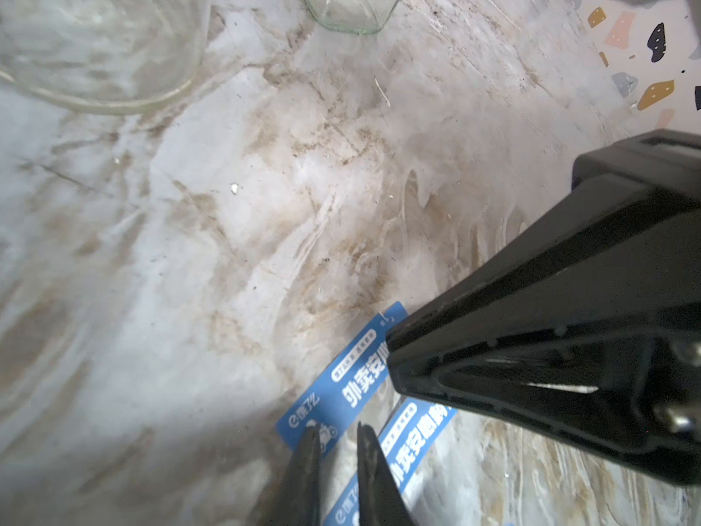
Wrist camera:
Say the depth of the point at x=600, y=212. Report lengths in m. It's roughly 0.081 m from the lens.
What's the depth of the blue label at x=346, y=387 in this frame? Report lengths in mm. 106 mm, roughly.
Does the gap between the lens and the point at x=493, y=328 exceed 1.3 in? Yes
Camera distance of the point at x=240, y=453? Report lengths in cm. That's 8.4 cm.
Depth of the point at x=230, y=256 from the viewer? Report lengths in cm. I'd estimate 10.1 cm.
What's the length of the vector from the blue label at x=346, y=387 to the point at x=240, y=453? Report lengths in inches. Around 1.6 in, point to point.
